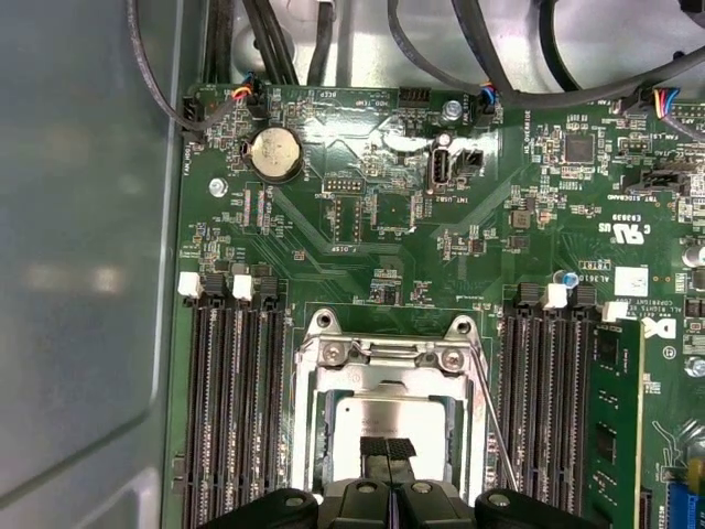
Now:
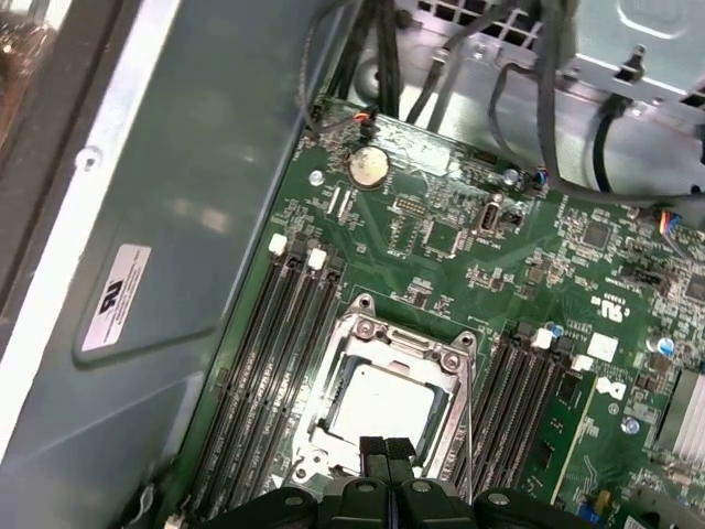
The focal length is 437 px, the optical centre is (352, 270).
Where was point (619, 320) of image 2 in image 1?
[641, 241]
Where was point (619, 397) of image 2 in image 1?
[671, 335]
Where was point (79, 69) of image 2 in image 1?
out of view
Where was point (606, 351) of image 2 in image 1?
[637, 284]
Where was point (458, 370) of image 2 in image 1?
[464, 368]
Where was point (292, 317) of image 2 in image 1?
[242, 367]
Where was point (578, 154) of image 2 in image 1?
[526, 60]
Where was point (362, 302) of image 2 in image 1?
[322, 320]
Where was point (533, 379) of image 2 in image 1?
[560, 349]
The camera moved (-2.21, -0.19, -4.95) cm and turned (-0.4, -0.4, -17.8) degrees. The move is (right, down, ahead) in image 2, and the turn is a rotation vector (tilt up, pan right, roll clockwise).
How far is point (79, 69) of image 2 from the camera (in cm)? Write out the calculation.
Same point in image 1: out of view, so can't triangulate
Depth: about 8.1 cm
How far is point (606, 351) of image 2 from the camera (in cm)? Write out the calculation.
Same point in image 1: (637, 284)
Lens distortion: small
Without the rotation = (637, 284) rotated by (0.4, 0.4, 17.8) degrees = (624, 368)
Shift in x = 624 - 606 = 18 px
Pixels from centre = 624 - 352 = 272 px
Depth = (focal length * move right - pixels from centre * move ahead) / shift = (437 * (-2.21) - 272 * (-4.95)) / 18 = (-965.77 - (-1346.4)) / 18 = 380.63 / 18 = 21.1 cm
